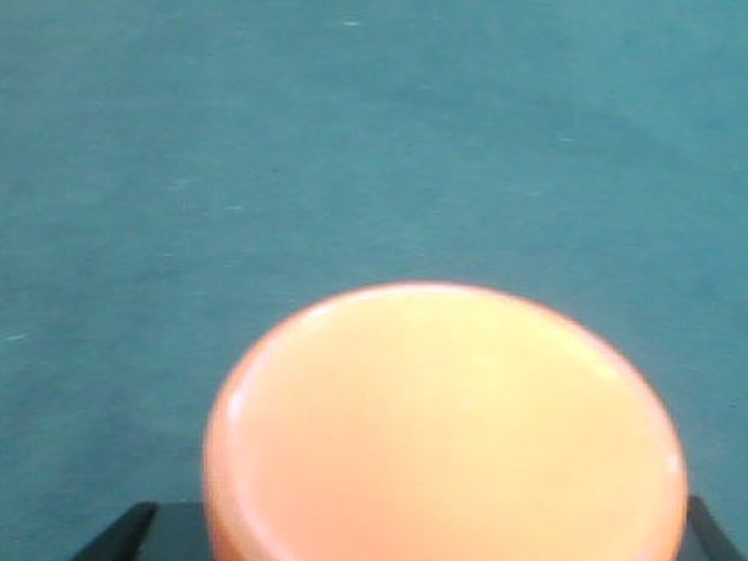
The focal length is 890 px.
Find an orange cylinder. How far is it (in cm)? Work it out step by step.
Position in the image: (446, 491)
Endpoints: (209, 529), (680, 529)
Size in the image = 680 − 209 = 471 px
True size ≈ 4.1 cm
Depth = focal length × true size ÷ size in the image = 890 × 4.1 ÷ 471 = 7.7 cm
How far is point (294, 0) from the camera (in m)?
0.624
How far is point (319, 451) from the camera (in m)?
0.080
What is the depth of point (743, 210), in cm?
52.5
